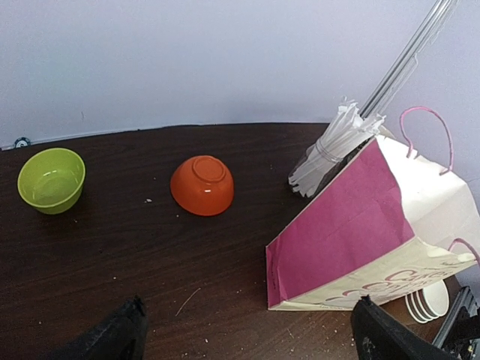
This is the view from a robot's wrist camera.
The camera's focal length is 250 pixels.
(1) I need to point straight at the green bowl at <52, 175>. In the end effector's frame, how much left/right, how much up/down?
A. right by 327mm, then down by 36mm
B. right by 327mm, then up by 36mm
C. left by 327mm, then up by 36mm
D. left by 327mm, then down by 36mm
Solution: D
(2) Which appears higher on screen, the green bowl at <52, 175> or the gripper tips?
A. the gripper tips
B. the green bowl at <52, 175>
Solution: B
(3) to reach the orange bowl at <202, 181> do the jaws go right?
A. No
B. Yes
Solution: A
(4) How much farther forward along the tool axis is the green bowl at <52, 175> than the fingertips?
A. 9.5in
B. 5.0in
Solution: A
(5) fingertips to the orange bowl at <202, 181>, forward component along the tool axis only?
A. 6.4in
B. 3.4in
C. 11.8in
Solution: C
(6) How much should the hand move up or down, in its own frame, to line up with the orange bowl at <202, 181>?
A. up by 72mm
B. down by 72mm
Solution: B
